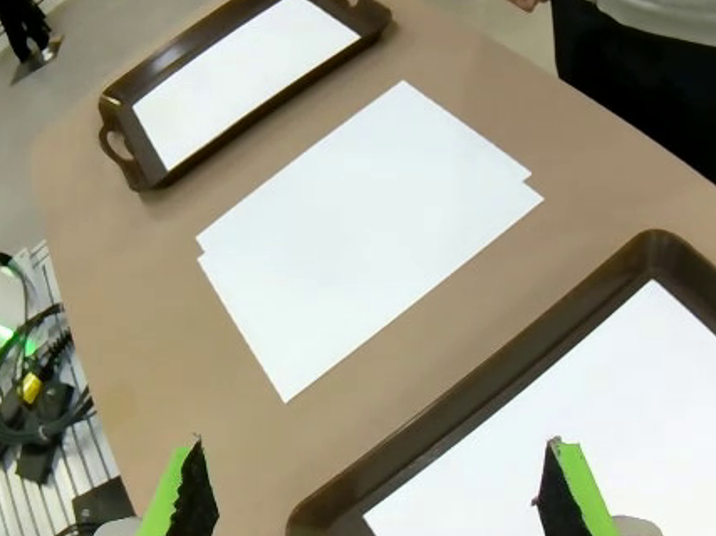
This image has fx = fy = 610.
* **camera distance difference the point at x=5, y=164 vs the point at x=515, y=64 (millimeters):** 2143
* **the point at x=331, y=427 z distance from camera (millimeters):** 490
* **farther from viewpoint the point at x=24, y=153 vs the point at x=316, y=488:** point at x=24, y=153
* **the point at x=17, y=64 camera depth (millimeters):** 3497
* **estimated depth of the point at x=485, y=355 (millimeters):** 478
